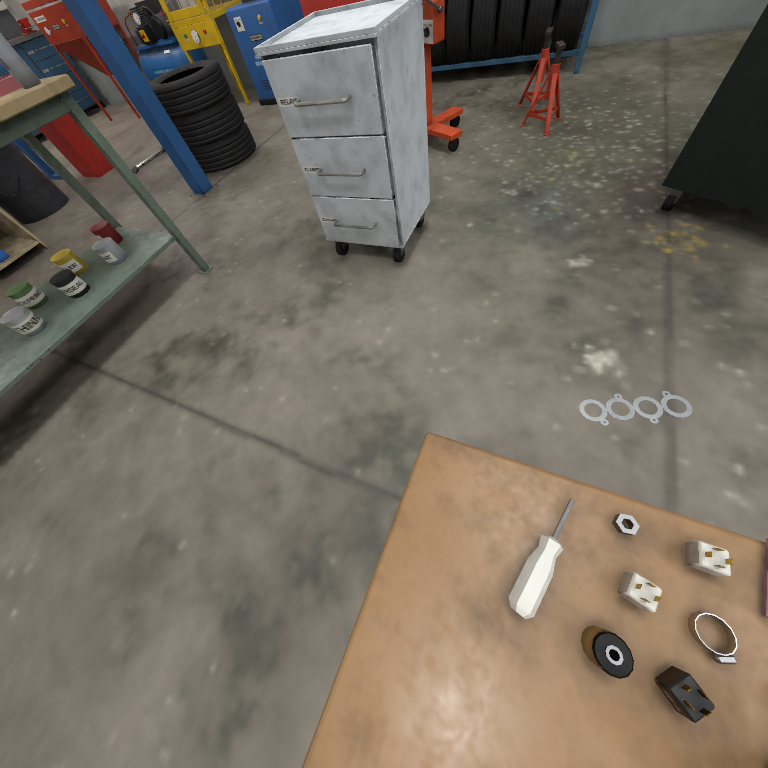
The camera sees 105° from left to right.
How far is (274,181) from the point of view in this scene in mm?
2283

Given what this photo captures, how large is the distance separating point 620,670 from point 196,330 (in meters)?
1.827

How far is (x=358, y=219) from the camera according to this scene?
1346 mm

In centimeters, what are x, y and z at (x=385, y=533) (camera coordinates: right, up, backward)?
(0.5, -45.4, -88.1)

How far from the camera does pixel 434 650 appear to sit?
35.4 cm

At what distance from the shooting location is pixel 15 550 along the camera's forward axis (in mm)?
1066

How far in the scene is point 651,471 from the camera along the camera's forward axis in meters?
0.842

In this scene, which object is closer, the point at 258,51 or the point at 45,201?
the point at 258,51

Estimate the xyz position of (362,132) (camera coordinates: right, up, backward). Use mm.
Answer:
(-77, 898, -1037)

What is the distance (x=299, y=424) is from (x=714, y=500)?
1276 mm

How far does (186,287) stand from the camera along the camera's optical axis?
1744mm

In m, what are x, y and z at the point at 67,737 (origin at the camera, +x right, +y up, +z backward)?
(-0.836, -0.933, -0.767)

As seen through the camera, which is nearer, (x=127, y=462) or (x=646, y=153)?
(x=127, y=462)

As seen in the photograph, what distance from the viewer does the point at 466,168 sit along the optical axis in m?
1.877

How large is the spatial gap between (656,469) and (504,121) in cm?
251.2

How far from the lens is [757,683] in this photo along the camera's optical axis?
29.9cm

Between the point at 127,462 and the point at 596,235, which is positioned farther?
the point at 596,235

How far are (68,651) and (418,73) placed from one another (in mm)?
2260

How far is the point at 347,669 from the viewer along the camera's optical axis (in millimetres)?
360

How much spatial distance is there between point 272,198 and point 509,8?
2285 millimetres

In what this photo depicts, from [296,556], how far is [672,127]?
2944 millimetres

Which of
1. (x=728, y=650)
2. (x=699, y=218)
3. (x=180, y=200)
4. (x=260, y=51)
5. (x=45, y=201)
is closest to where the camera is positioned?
(x=728, y=650)

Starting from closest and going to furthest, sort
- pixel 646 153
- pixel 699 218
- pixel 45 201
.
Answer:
pixel 699 218 < pixel 646 153 < pixel 45 201
